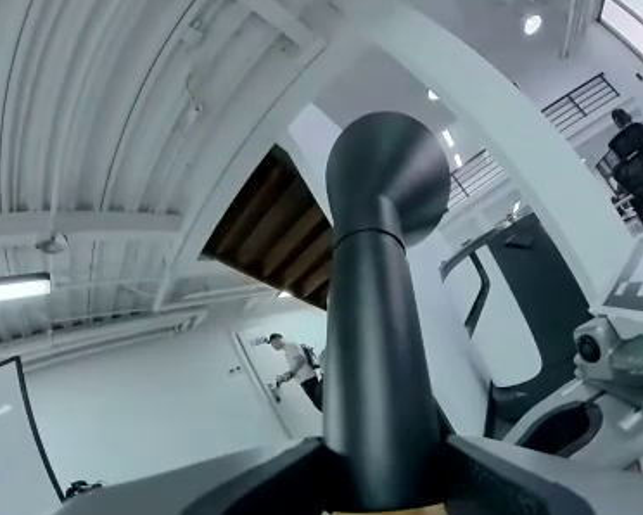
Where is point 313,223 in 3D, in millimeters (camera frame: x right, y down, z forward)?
(-76, -319, 2534)

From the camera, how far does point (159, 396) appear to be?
263.3 cm

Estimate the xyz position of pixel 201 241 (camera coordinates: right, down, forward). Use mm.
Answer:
(-1069, -168, 2349)

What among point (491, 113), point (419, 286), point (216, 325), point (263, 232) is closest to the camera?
point (491, 113)

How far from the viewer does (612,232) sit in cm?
55.2

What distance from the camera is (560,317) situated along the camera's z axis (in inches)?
36.31

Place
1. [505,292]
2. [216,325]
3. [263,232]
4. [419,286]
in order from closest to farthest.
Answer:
1. [505,292]
2. [419,286]
3. [263,232]
4. [216,325]

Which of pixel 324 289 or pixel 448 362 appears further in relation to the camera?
pixel 324 289

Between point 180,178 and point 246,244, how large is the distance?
3.015 feet

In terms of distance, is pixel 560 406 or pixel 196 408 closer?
pixel 560 406

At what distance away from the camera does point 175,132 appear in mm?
1698

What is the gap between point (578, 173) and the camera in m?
0.636

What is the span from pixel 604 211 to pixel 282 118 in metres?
1.808

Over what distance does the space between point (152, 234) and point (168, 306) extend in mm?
1110

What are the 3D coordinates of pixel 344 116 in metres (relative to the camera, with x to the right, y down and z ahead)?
(0.249, -1.889, 3.412)

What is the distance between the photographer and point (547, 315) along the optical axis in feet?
3.192

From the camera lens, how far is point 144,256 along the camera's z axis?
7.987ft

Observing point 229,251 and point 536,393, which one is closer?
point 536,393

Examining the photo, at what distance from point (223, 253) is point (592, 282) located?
287.3 centimetres

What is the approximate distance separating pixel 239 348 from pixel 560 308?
3825 mm

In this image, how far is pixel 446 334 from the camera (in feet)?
4.612

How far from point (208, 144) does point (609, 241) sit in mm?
2356

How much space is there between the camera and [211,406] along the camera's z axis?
289.8cm
